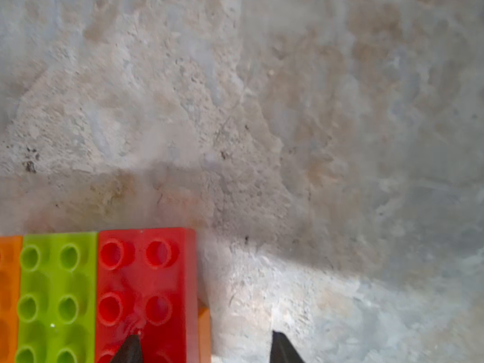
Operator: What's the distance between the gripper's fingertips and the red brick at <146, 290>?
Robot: Around 25 millimeters
